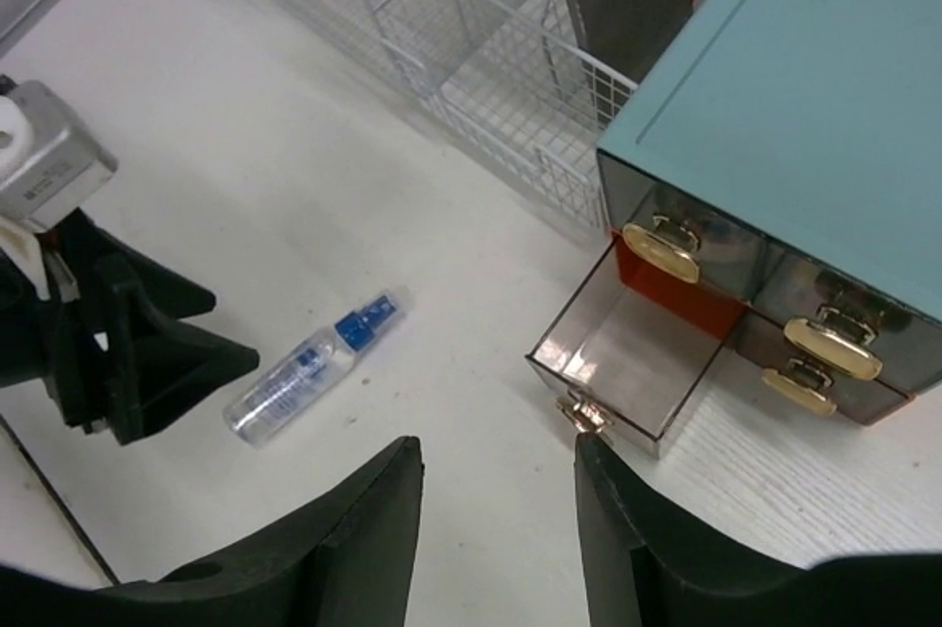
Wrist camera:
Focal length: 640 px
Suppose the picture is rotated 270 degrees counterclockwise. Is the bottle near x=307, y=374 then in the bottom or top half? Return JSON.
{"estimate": "top"}

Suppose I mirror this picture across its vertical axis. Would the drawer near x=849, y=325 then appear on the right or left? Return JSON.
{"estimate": "left"}

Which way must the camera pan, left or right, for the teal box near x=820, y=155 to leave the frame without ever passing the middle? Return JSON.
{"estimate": "left"}

